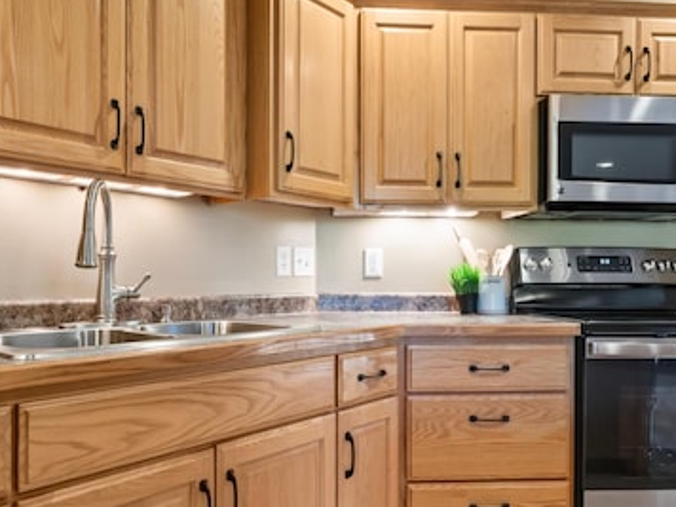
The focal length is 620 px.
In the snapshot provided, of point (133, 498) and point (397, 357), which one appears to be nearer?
point (133, 498)

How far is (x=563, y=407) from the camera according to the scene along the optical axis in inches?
83.2

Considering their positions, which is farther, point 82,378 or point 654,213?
point 654,213

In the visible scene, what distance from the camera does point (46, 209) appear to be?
1783 millimetres

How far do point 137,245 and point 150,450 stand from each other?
92 centimetres

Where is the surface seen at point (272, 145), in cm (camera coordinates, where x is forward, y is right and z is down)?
(202, -21, -35)

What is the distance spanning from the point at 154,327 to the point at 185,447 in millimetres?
690

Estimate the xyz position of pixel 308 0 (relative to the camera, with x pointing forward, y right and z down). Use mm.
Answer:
(2162, -102, -860)

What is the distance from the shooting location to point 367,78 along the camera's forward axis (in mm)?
2399

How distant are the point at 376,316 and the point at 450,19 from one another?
1.17 m

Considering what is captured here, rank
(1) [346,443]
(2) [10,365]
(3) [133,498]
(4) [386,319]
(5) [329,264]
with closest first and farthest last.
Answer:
(2) [10,365] → (3) [133,498] → (1) [346,443] → (4) [386,319] → (5) [329,264]

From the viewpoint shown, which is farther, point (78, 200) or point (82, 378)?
point (78, 200)

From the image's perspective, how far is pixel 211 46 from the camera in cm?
192

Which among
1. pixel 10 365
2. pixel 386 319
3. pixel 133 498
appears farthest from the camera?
pixel 386 319

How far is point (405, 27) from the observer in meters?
2.42

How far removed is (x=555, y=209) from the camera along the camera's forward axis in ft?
8.18

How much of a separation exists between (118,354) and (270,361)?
0.43 metres

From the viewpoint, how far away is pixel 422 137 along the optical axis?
7.97ft

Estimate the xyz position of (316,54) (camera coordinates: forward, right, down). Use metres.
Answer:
(2.19, -0.08, -0.69)

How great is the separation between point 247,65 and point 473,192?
98 centimetres

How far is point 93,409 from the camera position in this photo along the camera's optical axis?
1145mm

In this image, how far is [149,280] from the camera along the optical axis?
201cm

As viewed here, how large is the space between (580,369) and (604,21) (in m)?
1.37
